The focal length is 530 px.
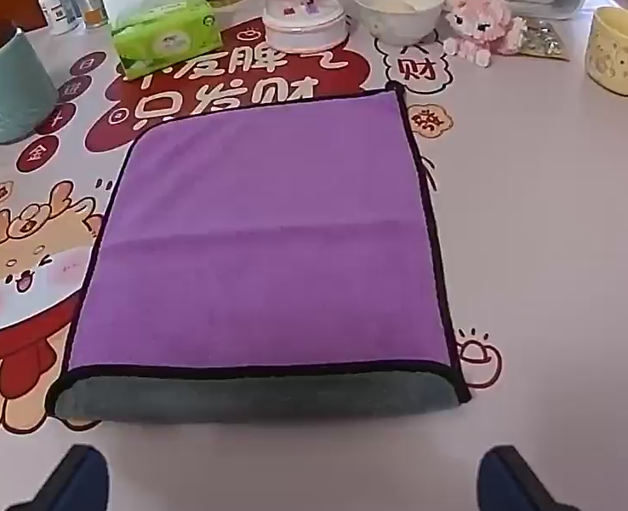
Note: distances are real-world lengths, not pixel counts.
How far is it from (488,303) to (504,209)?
0.332 ft

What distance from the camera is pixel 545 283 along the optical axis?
0.379 meters

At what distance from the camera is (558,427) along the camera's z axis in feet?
1.010

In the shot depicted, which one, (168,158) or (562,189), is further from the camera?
(168,158)

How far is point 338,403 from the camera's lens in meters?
0.319

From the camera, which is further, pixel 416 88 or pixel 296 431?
pixel 416 88

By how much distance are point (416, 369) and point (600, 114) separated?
1.305ft

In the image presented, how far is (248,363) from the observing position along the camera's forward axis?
1.161 feet

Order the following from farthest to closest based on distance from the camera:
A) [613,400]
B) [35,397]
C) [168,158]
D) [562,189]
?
[168,158] → [562,189] → [35,397] → [613,400]

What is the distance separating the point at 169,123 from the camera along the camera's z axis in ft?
1.772

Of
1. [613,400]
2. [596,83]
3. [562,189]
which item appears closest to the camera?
[613,400]

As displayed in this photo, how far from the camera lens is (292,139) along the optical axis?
499mm

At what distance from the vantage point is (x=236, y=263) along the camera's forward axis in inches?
16.11

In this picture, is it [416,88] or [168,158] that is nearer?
[168,158]

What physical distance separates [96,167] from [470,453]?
449 millimetres

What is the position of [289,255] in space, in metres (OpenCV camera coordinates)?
(-0.019, 0.000, 0.409)

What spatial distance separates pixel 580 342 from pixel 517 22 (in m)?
0.398

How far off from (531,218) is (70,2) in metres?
0.797

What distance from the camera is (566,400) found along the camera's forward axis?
31.9 centimetres

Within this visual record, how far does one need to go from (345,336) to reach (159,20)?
469mm

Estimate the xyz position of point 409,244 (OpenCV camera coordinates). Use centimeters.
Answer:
(7.6, -0.9, 40.8)

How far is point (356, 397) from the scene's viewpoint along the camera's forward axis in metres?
0.318

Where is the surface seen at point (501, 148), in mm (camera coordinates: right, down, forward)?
(183, -107, 479)
